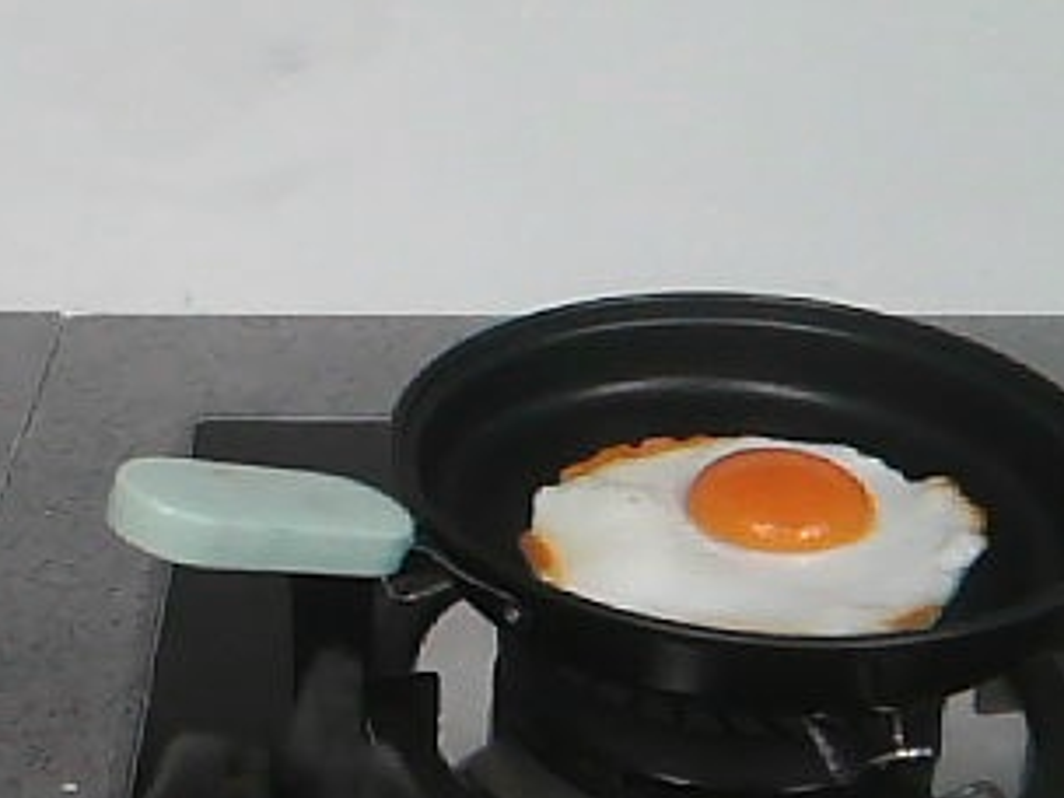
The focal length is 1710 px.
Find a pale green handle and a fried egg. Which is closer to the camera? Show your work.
Pale green handle: at (194, 512), depth ≈ 32.1 cm
Fried egg: at (722, 530), depth ≈ 39.2 cm
Comparison: 32.1 < 39.2
Closer: pale green handle
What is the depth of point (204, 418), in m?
0.61
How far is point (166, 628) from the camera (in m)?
0.49
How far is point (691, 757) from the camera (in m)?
0.39
